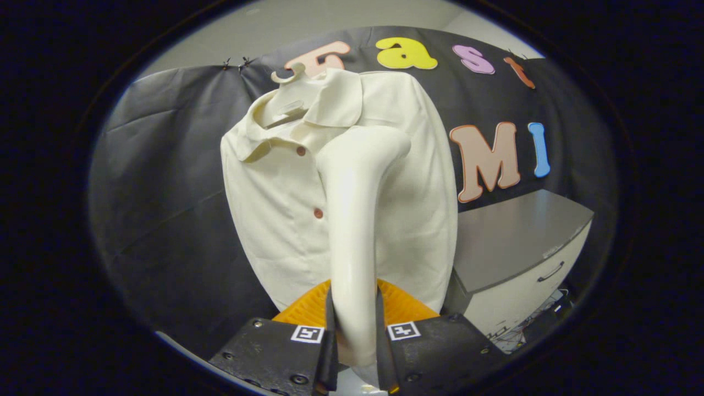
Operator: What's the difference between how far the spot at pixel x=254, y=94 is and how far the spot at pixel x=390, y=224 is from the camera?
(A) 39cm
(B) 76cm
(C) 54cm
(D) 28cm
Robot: D
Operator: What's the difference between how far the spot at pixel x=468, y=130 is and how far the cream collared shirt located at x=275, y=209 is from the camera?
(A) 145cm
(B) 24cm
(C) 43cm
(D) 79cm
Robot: B
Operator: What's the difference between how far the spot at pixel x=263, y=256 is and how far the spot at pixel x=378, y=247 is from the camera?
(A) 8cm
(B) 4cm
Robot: B
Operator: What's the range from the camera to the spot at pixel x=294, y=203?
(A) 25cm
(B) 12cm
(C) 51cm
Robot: A
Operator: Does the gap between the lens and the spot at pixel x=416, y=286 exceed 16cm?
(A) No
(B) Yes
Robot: B
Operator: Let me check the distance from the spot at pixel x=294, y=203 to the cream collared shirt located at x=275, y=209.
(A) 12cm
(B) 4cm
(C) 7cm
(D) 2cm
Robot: B
